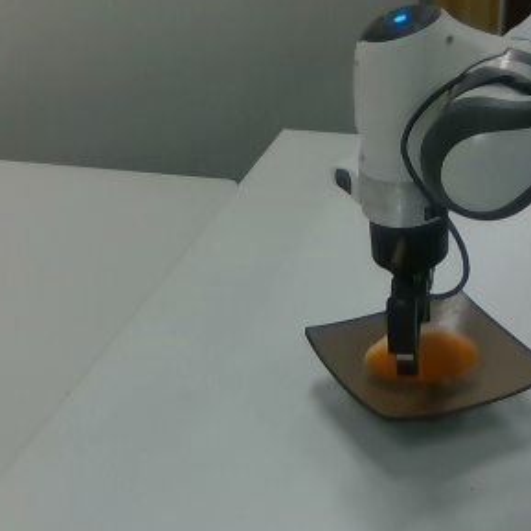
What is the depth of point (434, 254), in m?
1.070
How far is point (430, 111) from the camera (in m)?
0.965
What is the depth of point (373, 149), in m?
1.004
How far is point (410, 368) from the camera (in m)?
1.132
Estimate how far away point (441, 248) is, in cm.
107.4
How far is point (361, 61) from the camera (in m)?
0.959
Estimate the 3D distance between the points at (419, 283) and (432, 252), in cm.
4.5
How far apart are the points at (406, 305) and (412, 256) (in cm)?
4.7
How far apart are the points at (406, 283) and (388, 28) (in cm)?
24.5
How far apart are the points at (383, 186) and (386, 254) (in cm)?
7.9
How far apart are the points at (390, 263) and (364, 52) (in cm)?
20.8
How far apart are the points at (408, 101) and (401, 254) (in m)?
0.158
